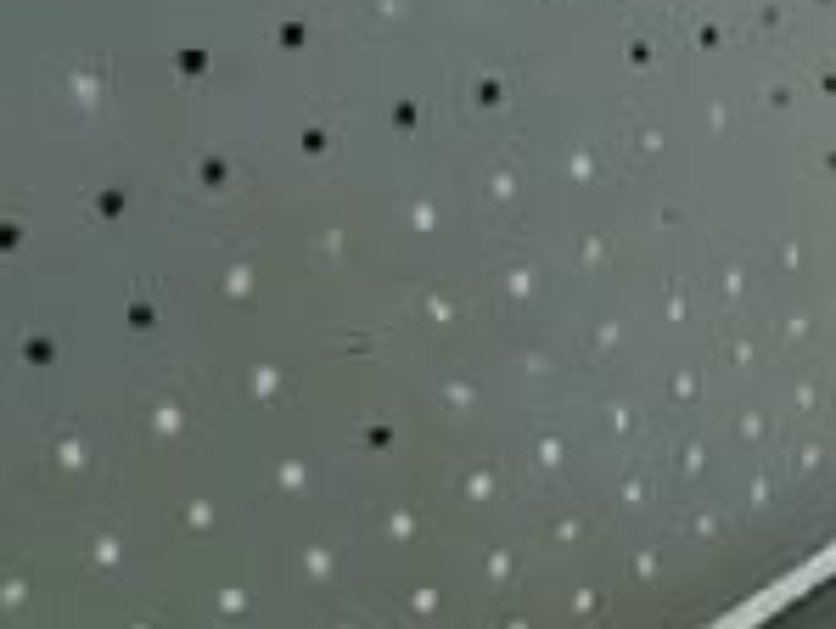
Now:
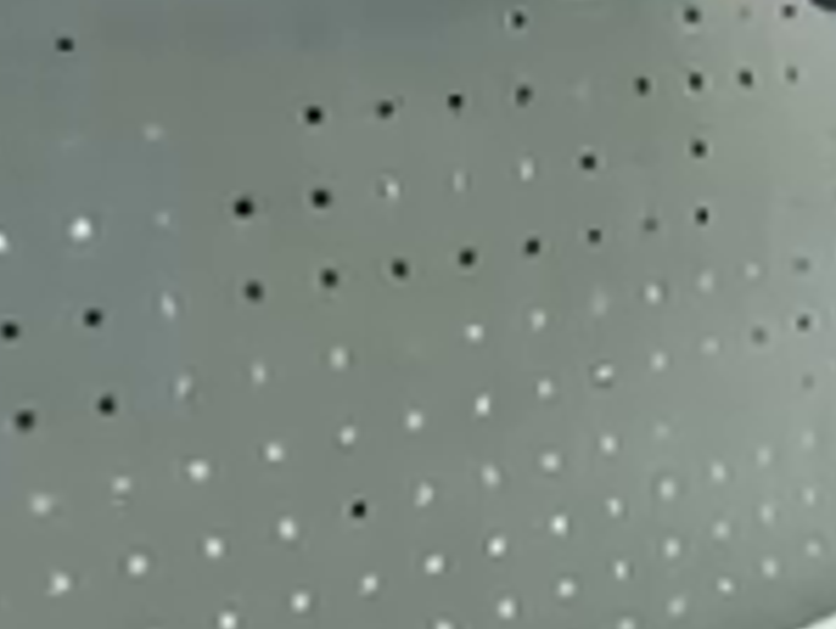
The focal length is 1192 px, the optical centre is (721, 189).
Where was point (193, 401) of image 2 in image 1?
[252, 292]
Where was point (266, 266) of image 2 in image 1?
[329, 108]
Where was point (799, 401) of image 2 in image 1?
out of view
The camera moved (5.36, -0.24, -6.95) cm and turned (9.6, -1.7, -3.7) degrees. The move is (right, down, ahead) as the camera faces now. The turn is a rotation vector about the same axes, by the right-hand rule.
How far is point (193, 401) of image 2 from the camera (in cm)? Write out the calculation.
Same point in image 1: (252, 292)
Lens distortion: too large to triangulate
Estimated depth ≈ 32.6 cm
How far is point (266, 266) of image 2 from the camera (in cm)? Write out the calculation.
Same point in image 1: (329, 108)
Lens distortion: too large to triangulate
Estimated depth ≈ 34.1 cm
